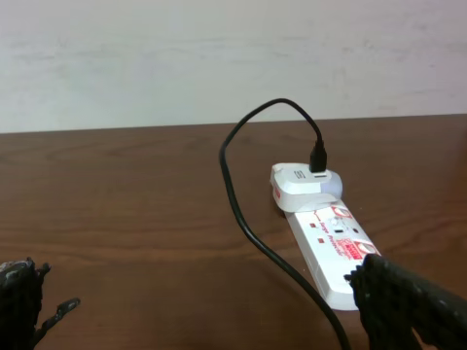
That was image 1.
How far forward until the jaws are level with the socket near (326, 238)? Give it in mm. Approx. 179 millimetres
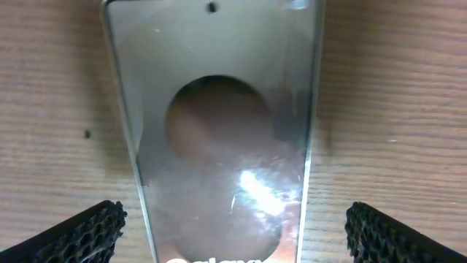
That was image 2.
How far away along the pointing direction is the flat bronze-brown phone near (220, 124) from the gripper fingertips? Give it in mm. Approx. 20 millimetres
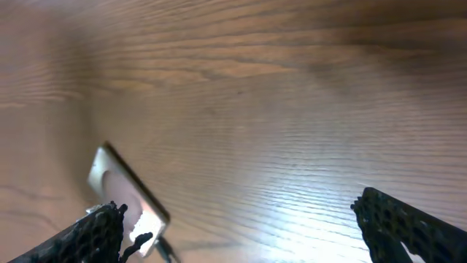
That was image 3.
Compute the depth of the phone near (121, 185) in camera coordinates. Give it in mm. Approx. 340 millimetres
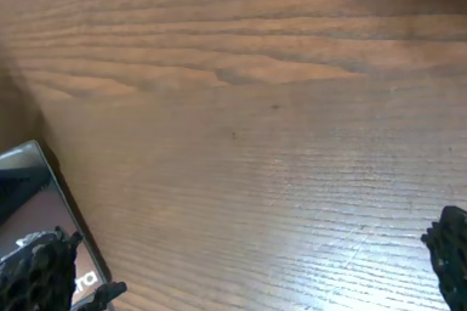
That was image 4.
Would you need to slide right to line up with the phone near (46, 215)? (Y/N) N
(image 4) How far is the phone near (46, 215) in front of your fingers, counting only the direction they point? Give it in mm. Approx. 213 millimetres
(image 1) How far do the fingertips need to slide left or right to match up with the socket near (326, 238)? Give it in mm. Right 129 millimetres
